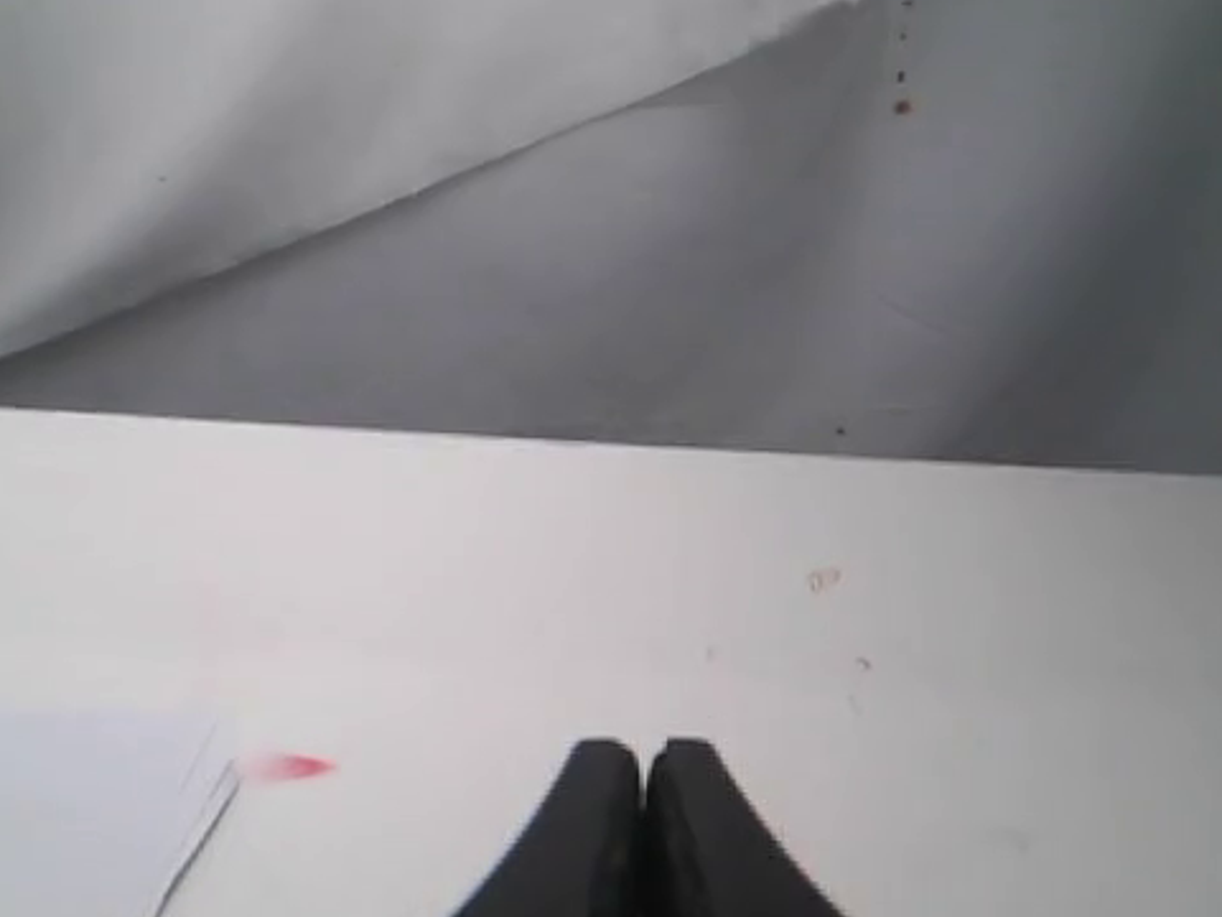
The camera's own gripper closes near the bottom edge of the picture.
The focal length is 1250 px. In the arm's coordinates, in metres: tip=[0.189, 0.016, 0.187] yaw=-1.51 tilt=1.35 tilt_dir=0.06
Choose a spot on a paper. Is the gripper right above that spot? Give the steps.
Paper: pixel (1, 857)
Going straight down, the gripper lands: below the picture
Gap right in the picture ≈ -0.202 m
Gap up in the picture ≈ 0.215 m
Picture right, in the arm's axes = (cos(yaw), sin(yaw)) = (cos(-1.51), sin(-1.51)) = (0.061, -0.998)
Picture up, in the arm's axes = (-sin(yaw), cos(yaw)) = (0.998, 0.061)
Move = gap right · picture right + gap up · picture up = -0.202 · (0.061, -0.998) + 0.215 · (0.998, 0.061) = (0.202, 0.215) m
Target = tip + move = (0.189, 0.016) + (0.202, 0.215) = (0.391, 0.231) m
Length of the move = √(0.202² + 0.215²) = 0.295 m
Lined up (within 0.02 m)? 0.295 ≥ 0.02, so no
